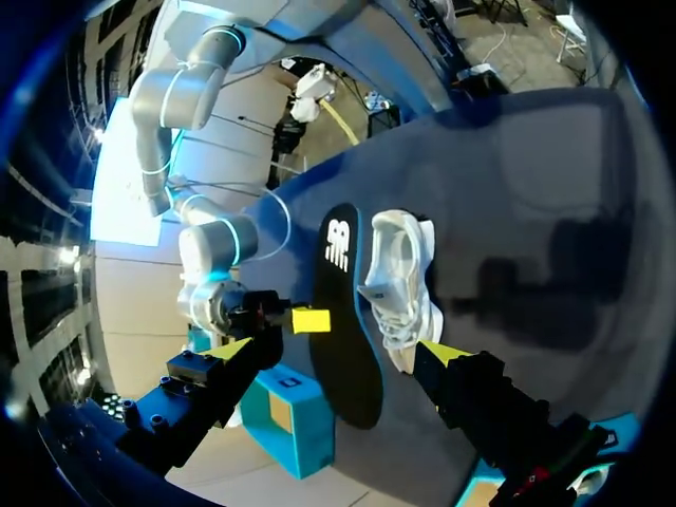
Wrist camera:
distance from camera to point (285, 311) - 24 cm
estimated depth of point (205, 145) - 175 cm
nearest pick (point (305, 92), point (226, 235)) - Point (226, 235)
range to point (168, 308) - 175 cm
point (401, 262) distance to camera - 40 cm
